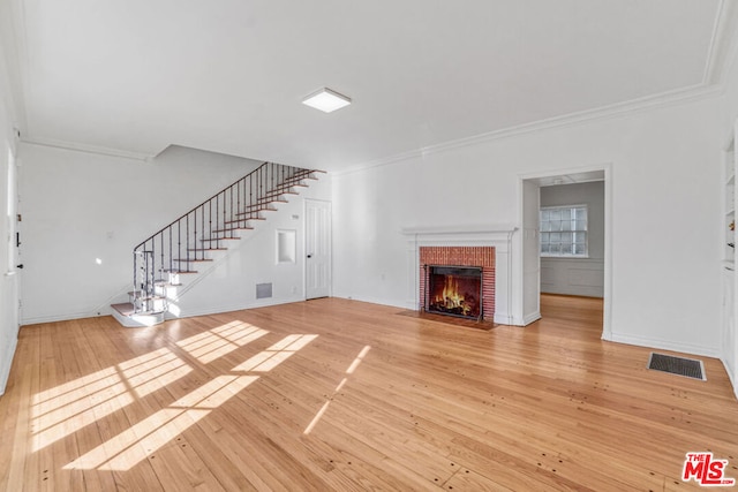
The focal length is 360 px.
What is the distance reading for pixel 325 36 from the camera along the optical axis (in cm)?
288

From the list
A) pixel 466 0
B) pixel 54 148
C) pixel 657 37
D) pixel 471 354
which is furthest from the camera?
pixel 54 148

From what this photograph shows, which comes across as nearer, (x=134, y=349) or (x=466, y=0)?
(x=466, y=0)

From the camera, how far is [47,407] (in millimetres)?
2758

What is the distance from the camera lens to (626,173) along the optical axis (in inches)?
171

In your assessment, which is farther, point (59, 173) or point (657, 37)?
point (59, 173)

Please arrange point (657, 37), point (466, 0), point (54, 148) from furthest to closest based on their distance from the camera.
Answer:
point (54, 148), point (657, 37), point (466, 0)

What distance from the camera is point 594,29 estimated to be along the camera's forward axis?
2.81 meters

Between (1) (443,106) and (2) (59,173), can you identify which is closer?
(1) (443,106)

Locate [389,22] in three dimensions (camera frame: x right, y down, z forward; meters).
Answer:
(0.15, -1.70, 2.71)

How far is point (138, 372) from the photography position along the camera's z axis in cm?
349

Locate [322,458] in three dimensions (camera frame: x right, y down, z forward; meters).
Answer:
(-0.27, 1.24, 2.09)

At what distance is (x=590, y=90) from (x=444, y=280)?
137 inches

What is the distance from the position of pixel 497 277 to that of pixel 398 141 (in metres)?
2.68

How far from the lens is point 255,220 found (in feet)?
23.3

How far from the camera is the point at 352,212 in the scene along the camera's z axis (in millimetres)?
7816

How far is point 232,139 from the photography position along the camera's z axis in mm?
5613

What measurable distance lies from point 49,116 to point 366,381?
17.1 ft

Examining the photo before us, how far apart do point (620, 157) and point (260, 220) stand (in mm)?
5957

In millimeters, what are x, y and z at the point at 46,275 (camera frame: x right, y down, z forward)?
(-5082, 473, 5625)

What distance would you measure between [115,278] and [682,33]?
8078mm

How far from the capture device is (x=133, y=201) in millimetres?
6457

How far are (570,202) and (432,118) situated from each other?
218 inches
